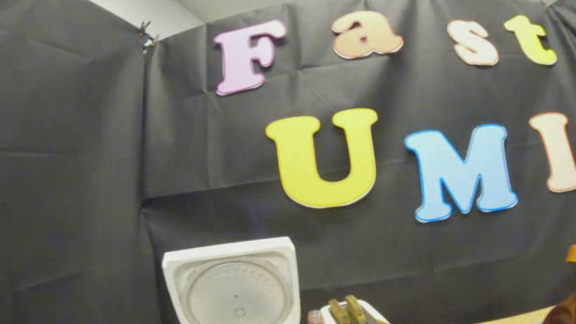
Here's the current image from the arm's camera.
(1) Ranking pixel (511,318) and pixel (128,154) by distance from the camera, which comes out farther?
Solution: pixel (128,154)
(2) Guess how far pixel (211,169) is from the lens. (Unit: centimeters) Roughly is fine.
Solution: 106
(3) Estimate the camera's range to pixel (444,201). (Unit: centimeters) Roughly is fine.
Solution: 85
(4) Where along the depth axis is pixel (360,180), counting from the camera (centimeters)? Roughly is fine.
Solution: 92
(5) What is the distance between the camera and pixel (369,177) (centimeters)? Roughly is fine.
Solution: 92
